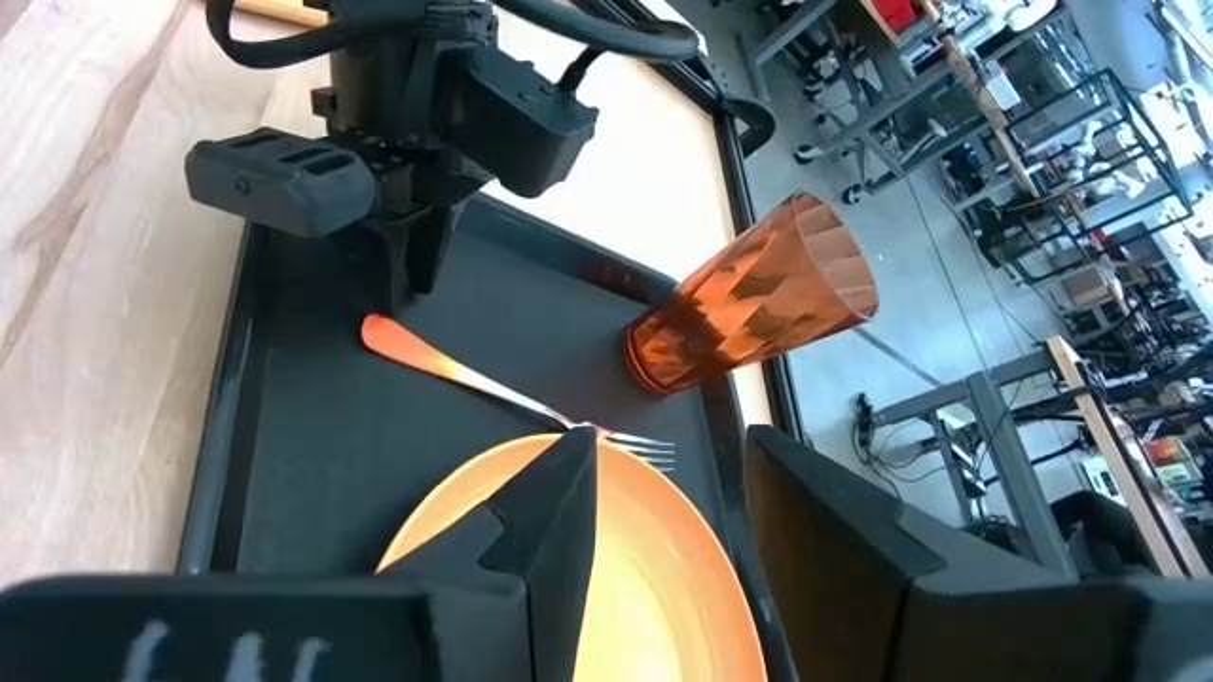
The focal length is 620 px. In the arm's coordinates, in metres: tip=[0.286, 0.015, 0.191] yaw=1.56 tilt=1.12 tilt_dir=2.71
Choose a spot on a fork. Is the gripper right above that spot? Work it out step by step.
Fork: pixel (389, 340)
Where the gripper would land: (304, 618)
Gap right in the picture ≈ 0.005 m
Gap up in the picture ≈ 0.134 m
Picture right, in the arm's axes = (cos(yaw), sin(yaw)) = (cos(1.56), sin(1.56)) = (0.011, 1.000)
Picture up, in the arm's axes = (-sin(yaw), cos(yaw)) = (-1.000, 0.011)
Move = gap right × picture right + gap up × picture up = 0.005 × (0.011, 1.000) + 0.134 × (-1.000, 0.011) = (-0.134, 0.006) m
Goal = tip + move = (0.286, 0.015) + (-0.134, 0.006) = (0.152, 0.021) m
Length of the move = √((-0.134)² + 0.006²) = 0.134 m
Lined up (within 0.02 m)? 0.134 ≥ 0.02, so no
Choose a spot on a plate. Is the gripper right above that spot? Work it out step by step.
Plate: pixel (668, 626)
Where the gripper would land: (304, 618)
Gap right in the picture ≈ 0.203 m
Gap up in the picture ≈ 0.023 m
Picture right, in the arm's axes = (cos(yaw), sin(yaw)) = (cos(1.56), sin(1.56)) = (0.011, 1.000)
Picture up, in the arm's axes = (-sin(yaw), cos(yaw)) = (-1.000, 0.011)
Move = gap right × picture right + gap up × picture up = 0.203 × (0.011, 1.000) + 0.023 × (-1.000, 0.011) = (-0.021, 0.203) m
Goal = tip + move = (0.286, 0.015) + (-0.021, 0.203) = (0.265, 0.218) m
Length of the move = √((-0.021)² + 0.203²) = 0.204 m
Lined up (within 0.02 m)? 0.204 ≥ 0.02, so no
